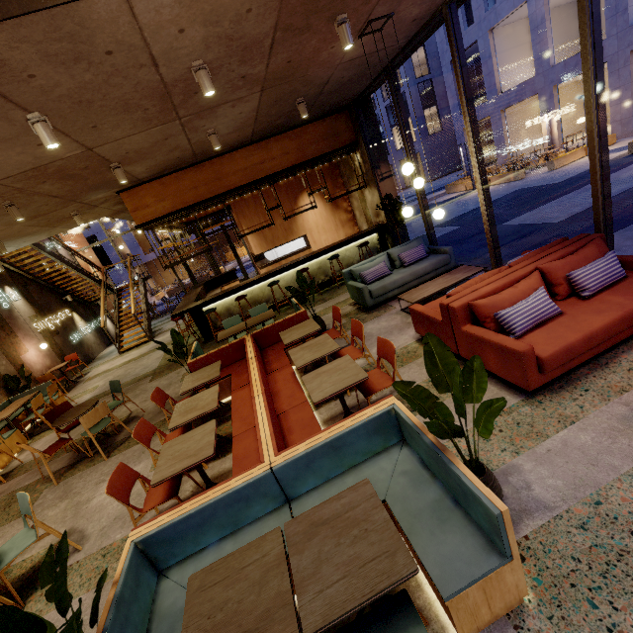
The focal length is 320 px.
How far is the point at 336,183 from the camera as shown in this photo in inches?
453

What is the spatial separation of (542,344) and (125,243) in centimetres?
3911

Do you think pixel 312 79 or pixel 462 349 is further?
pixel 312 79

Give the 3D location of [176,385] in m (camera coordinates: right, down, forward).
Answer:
(-3.22, 1.58, 7.29)

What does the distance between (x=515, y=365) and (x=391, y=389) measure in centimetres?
153

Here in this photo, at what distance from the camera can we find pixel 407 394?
7.55 feet

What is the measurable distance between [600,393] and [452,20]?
5835 mm

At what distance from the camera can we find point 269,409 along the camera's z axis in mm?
3430

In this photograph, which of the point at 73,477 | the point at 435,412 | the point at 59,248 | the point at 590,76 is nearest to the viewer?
the point at 435,412

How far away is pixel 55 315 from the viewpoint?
40.9ft

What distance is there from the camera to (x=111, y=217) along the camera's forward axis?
35.8 ft

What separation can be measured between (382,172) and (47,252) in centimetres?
1183

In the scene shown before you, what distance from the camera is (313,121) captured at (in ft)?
29.1

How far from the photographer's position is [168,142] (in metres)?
6.20

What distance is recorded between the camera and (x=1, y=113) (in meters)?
3.39

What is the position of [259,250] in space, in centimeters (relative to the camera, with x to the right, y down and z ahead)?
(-204, -236, 1138)

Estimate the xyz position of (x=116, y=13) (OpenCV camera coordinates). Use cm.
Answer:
(-172, -260, 272)

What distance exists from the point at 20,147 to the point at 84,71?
1842 millimetres

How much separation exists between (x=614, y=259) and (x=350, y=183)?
28.3ft

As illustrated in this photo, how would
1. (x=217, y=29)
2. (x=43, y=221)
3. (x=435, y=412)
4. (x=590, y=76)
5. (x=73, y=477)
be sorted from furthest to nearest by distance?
(x=43, y=221)
(x=73, y=477)
(x=590, y=76)
(x=217, y=29)
(x=435, y=412)

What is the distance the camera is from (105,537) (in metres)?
3.70

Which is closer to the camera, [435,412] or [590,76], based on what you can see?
[435,412]

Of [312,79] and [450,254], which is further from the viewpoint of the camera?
[450,254]
